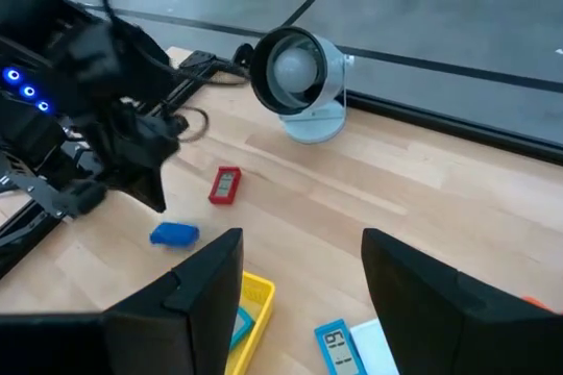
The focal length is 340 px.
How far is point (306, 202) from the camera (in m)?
0.488
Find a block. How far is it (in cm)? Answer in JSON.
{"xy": [173, 234], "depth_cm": 47.8}
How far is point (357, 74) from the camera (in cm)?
192.1
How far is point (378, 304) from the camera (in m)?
0.093
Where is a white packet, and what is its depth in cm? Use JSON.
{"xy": [375, 349], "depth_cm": 34.8}
